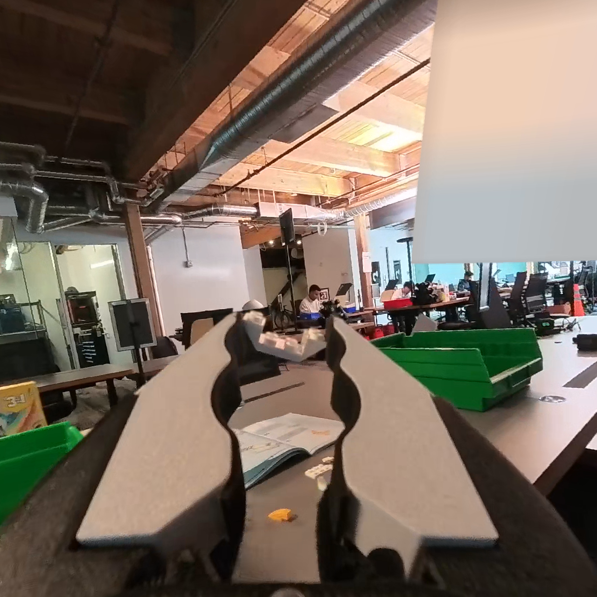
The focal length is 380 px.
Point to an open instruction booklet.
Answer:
(279, 435)

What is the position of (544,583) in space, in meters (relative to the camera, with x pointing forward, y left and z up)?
(0.051, -0.038, -0.044)

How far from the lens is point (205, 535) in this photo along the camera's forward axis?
0.202 feet

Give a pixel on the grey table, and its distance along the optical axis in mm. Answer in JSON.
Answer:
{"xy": [544, 419], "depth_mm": 509}

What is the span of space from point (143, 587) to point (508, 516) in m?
0.062

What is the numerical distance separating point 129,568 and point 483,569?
55mm

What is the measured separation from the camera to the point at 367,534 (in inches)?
2.54

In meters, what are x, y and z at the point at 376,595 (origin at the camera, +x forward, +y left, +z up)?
(0.046, -0.011, -0.041)

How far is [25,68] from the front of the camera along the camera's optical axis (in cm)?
374.1

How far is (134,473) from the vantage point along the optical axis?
0.068m

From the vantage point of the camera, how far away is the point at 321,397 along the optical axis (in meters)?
0.773

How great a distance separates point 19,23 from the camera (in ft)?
10.820

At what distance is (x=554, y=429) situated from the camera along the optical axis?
468 millimetres

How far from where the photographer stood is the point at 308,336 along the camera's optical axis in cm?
13.7

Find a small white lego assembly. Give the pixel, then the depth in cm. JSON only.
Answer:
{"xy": [273, 343], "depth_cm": 13.6}
